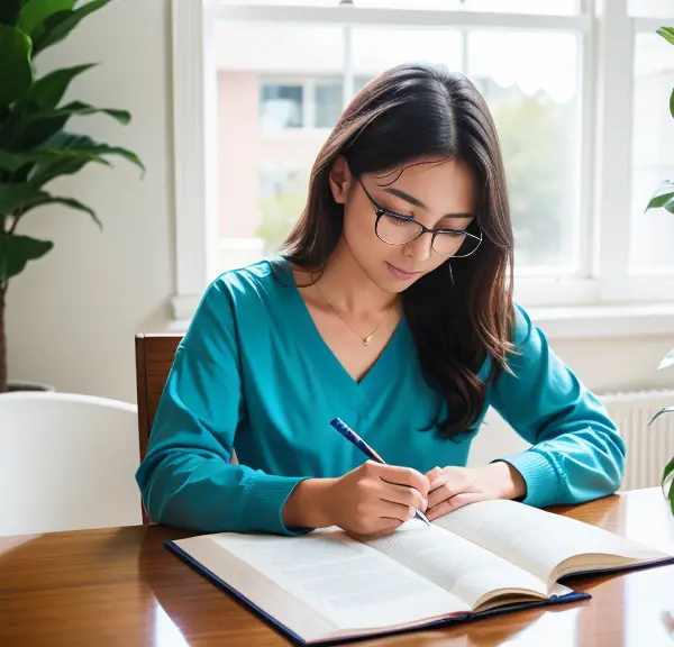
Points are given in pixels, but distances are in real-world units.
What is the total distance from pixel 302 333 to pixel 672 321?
5.59 feet

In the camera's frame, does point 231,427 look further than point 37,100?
No

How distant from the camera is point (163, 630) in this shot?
2.87ft

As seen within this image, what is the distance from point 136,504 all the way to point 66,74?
101cm

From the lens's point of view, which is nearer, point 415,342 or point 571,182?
point 415,342

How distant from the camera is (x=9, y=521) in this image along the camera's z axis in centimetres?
164

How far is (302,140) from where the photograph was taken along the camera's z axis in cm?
283

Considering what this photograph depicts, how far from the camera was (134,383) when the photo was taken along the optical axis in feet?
8.30

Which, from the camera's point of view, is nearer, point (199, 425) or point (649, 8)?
point (199, 425)

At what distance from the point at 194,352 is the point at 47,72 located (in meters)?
1.34

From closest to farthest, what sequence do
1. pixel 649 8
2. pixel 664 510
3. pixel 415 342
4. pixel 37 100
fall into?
pixel 664 510 → pixel 415 342 → pixel 37 100 → pixel 649 8

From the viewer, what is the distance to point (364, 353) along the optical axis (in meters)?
1.51

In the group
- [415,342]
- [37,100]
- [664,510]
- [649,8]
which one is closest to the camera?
[664,510]

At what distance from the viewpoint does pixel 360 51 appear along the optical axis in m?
2.77

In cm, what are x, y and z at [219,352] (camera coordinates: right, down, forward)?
(-17, 4, 139)

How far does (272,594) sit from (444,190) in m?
0.65

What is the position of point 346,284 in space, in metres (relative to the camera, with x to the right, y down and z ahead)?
(0.02, -0.06, 1.55)

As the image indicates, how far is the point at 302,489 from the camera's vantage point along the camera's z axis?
1144 millimetres

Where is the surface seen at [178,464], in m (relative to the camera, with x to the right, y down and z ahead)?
(-0.20, 0.18, 1.22)

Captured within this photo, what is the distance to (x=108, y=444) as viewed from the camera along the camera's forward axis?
1680 mm

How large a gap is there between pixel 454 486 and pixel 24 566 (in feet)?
1.67

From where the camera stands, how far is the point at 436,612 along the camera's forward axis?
0.88 metres

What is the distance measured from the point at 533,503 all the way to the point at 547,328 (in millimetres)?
1474
